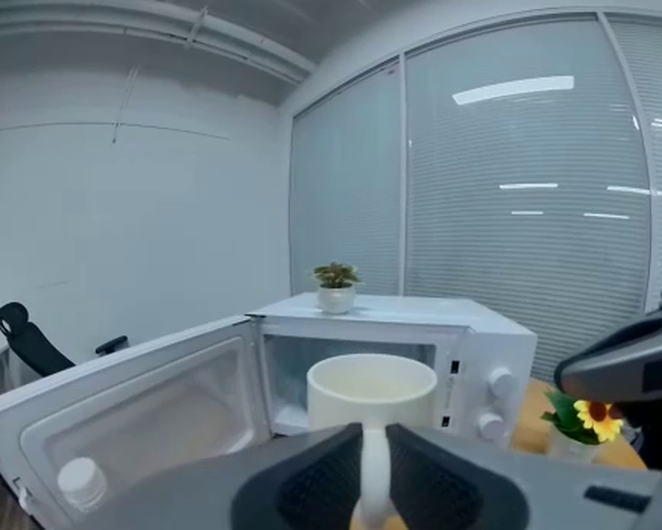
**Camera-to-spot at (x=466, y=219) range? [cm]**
The spot at (x=466, y=219) sits about 93.0 centimetres away.

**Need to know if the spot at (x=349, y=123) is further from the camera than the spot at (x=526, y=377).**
yes

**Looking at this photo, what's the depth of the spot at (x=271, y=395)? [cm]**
Somewhere near 37.2 centimetres.

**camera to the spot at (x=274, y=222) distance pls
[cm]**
It's 213.7 centimetres away.

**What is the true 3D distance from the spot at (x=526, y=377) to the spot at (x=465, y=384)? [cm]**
Approximately 9.2 centimetres.

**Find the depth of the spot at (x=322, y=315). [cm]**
It's 35.1 centimetres away.

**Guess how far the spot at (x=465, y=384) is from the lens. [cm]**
Approximately 25.9 centimetres.

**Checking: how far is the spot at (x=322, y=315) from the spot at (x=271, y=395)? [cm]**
Close to 18.4 centimetres.

